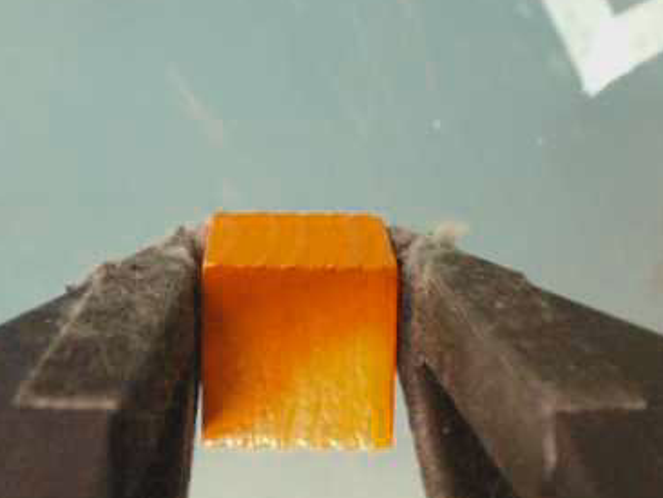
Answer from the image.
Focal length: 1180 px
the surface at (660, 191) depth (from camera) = 11.3 inches
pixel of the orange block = (301, 326)
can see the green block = no
